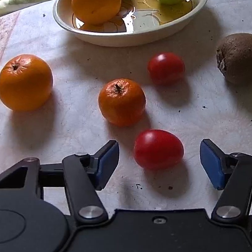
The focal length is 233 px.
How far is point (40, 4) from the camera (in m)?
0.341
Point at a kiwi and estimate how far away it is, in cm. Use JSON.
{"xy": [246, 58], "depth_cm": 18.8}
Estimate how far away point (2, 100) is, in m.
0.184
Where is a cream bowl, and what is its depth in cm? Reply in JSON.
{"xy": [204, 0], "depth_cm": 24.8}
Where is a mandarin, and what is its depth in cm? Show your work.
Position in the image: (122, 102)
Edges: (101, 112), (144, 93)
Size in pixels = √((144 - 101)² + (112 - 93)²) = 47 px
True size ≈ 3.7 cm
Distance = focal length · true size / size in pixels = 233 · 3.7 / 47 = 18.3 cm
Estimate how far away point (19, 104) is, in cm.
18.4
